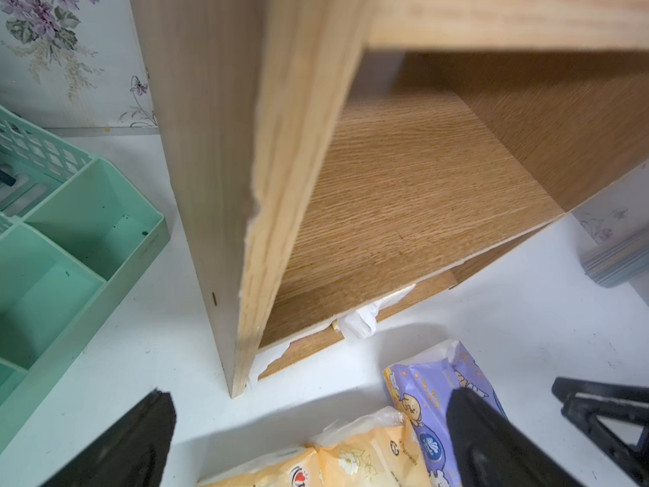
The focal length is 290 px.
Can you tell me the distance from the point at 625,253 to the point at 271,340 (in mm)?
596

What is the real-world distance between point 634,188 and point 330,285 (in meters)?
0.725

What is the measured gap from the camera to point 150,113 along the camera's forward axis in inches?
16.62

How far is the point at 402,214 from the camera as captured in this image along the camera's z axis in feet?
0.732

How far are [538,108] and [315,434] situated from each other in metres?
0.361

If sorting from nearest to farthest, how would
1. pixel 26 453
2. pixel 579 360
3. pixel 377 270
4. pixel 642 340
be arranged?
1. pixel 377 270
2. pixel 26 453
3. pixel 579 360
4. pixel 642 340

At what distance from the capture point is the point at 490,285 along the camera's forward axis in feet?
1.471

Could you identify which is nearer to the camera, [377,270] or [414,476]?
[377,270]

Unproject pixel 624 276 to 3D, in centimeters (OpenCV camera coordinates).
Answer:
(48.3, 5.0, 49.1)

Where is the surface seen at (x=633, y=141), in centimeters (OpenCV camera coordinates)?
(23.1, -7.2, 22.6)

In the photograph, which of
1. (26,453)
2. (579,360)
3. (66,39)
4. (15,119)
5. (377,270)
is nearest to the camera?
(377,270)

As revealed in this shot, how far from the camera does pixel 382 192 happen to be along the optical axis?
0.229 metres

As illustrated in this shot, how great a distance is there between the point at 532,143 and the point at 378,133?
0.503ft

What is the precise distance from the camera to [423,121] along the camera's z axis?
295mm

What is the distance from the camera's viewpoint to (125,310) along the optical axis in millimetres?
294

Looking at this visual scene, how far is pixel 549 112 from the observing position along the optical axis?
10.58 inches

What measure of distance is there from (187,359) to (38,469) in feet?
0.411

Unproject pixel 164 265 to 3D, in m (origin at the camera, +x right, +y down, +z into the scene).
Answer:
(-0.184, 0.023, 0.327)

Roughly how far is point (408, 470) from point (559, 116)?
1.038 ft

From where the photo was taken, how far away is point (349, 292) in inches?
6.98

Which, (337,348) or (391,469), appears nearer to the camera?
(391,469)

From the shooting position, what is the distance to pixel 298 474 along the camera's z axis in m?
0.228

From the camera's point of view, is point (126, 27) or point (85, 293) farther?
point (126, 27)
